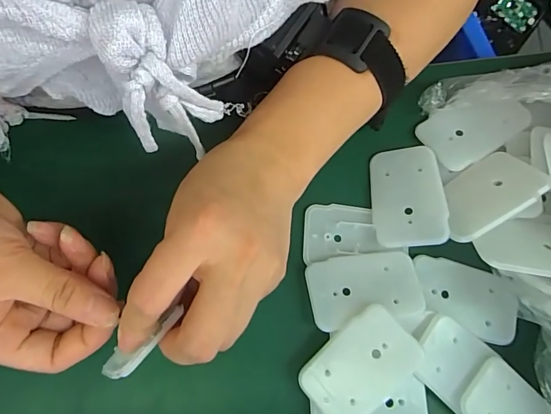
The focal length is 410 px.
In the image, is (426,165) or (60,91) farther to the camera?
(426,165)

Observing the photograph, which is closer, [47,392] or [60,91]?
[60,91]

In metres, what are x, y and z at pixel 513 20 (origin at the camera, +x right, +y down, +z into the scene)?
(0.290, -0.230, 0.528)

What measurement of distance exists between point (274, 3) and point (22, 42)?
0.105 metres

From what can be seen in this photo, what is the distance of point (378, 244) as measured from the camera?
11.07 inches

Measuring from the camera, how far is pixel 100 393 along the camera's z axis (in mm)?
248

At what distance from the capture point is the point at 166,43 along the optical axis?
0.153 metres

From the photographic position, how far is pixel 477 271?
279mm

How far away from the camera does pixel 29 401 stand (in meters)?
0.239

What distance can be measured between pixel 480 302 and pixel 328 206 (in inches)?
4.38

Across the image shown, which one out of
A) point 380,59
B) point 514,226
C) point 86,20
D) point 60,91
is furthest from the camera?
point 514,226

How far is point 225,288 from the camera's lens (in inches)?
6.75

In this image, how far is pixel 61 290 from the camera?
0.188 meters

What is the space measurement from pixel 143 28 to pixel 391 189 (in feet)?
0.651

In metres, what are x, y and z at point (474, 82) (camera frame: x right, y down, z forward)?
(0.130, -0.083, 0.283)

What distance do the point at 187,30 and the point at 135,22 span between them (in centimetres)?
1.9

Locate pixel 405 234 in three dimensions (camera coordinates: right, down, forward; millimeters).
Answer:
(83, 18, 276)

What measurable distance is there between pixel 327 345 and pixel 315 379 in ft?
0.068

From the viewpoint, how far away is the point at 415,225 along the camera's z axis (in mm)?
275

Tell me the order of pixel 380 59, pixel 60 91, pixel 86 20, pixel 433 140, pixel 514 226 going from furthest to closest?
pixel 433 140, pixel 514 226, pixel 380 59, pixel 60 91, pixel 86 20

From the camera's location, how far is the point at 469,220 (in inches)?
10.66

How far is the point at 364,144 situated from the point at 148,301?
20.2 centimetres

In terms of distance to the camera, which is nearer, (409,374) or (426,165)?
(409,374)
